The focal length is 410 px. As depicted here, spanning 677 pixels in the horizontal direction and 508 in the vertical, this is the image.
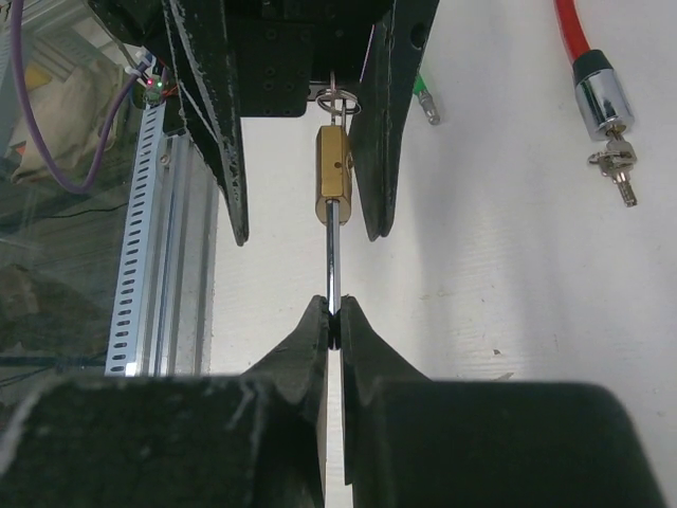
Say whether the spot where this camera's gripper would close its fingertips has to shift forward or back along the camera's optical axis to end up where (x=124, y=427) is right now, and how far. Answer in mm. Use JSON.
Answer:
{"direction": "back", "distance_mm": 117}

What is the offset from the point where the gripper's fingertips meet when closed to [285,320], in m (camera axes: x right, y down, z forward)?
(-0.043, 0.034, 0.186)

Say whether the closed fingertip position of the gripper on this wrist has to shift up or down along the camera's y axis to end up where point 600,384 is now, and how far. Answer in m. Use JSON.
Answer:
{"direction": "down", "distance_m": 0.058}

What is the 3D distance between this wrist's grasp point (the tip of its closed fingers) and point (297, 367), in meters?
0.067

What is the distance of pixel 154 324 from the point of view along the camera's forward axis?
390mm

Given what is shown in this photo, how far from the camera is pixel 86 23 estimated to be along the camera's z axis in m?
0.771

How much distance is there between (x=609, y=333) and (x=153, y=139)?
1.569 feet

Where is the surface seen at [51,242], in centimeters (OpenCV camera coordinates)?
(-50.7, -2.5, 71.5)

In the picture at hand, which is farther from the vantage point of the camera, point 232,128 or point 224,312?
point 224,312

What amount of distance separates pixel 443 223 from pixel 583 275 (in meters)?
0.098

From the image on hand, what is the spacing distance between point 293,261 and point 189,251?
0.120m

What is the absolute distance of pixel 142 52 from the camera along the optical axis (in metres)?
0.521

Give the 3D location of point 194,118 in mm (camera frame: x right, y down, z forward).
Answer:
(-67, -64, 188)

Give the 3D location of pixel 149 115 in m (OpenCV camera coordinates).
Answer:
(-0.230, -0.170, 0.493)

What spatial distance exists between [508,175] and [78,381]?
31.1 centimetres

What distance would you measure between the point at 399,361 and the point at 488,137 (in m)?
0.273

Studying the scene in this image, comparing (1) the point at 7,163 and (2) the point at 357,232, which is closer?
(2) the point at 357,232

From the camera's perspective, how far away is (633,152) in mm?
268

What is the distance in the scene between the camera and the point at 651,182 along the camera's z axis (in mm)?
263

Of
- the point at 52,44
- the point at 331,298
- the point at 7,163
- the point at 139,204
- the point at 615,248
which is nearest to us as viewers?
the point at 331,298

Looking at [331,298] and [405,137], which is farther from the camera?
[405,137]

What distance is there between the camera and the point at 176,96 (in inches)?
18.58

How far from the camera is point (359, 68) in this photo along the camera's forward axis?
7.49 inches

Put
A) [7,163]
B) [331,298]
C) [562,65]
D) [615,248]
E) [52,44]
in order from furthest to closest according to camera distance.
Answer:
1. [7,163]
2. [52,44]
3. [562,65]
4. [615,248]
5. [331,298]

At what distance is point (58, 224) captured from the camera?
724mm

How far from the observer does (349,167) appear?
149 millimetres

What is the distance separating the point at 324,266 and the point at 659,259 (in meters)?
0.226
